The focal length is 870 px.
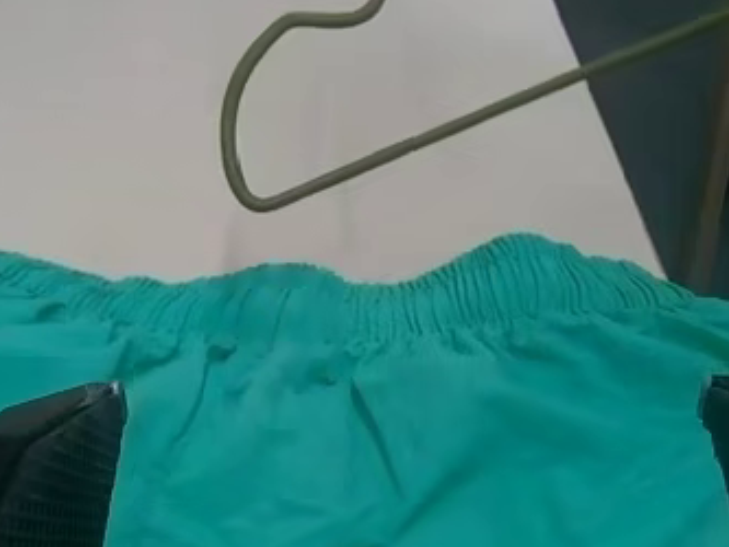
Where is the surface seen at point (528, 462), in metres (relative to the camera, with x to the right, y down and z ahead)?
(0.036, 0.042, 0.188)

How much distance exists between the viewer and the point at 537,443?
0.191m

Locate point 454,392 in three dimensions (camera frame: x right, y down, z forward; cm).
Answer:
(2.1, 2.8, 20.1)

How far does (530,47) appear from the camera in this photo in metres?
0.405

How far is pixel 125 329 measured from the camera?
232mm

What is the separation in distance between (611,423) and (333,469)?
6.3cm

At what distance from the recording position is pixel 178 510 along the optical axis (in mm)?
182

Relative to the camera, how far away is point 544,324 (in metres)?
0.214

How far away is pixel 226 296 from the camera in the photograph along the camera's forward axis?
0.774ft

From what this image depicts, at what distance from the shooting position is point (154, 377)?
0.215 metres

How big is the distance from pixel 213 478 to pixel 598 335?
3.82 inches

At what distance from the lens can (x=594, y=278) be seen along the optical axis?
0.224 m

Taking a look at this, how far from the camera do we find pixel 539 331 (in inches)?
8.35

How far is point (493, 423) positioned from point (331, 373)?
1.65 inches

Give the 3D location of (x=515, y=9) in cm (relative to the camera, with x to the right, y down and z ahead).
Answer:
(7.6, -13.2, 44.5)

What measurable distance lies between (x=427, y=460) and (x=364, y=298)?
0.183 ft

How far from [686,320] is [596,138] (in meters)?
0.132

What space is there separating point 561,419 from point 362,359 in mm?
50
